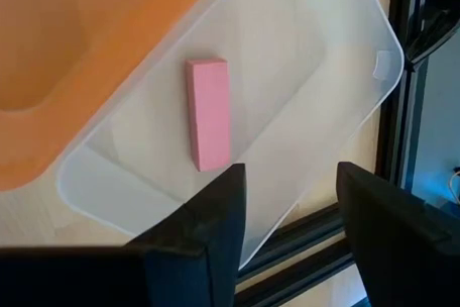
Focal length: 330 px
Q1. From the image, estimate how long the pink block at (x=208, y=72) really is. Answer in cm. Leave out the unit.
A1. 7.6

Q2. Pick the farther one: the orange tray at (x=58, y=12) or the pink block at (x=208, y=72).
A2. pink block

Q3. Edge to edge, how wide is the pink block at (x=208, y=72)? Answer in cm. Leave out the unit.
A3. 2.6

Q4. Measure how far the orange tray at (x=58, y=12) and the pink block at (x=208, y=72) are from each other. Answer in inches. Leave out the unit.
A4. 3.4

